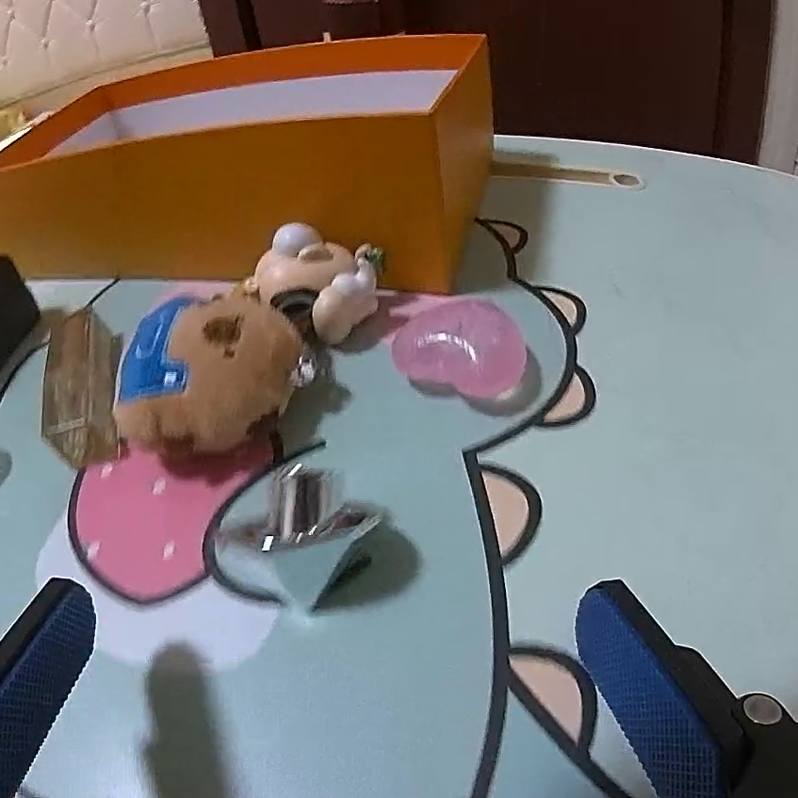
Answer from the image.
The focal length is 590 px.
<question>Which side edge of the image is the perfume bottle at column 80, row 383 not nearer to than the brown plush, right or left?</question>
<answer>right</answer>
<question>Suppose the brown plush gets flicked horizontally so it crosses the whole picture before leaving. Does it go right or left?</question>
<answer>right</answer>
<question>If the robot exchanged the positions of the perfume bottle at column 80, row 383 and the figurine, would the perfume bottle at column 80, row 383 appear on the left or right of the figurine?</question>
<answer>right</answer>
